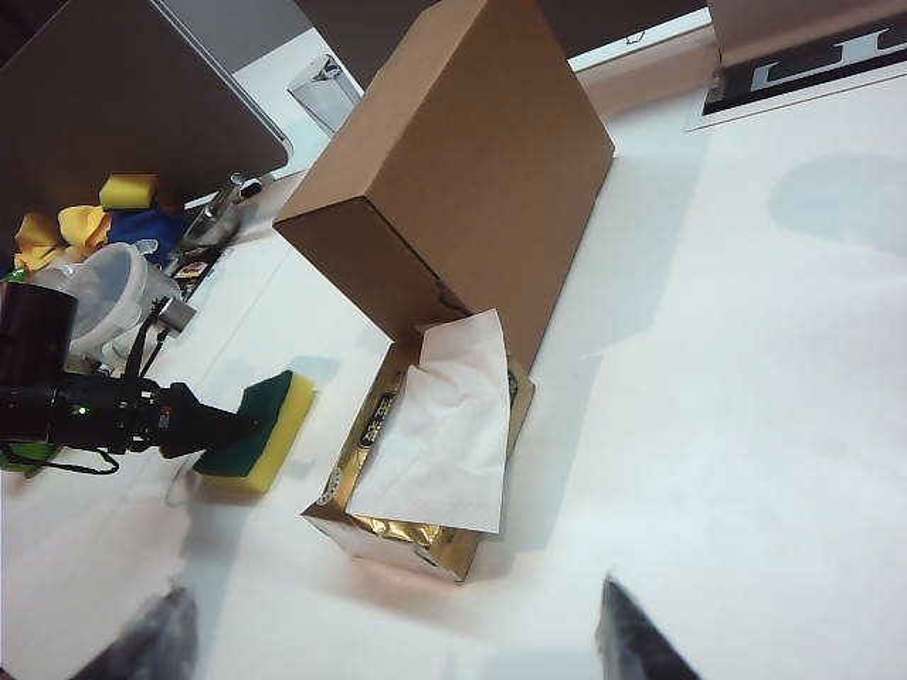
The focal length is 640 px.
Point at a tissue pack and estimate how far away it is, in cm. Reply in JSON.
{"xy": [430, 548], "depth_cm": 33.7}
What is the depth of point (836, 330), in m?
0.336
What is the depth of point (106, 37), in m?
0.846
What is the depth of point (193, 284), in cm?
92.3
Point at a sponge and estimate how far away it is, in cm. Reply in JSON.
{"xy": [244, 466], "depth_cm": 51.8}
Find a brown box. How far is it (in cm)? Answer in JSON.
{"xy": [442, 208], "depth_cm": 37.7}
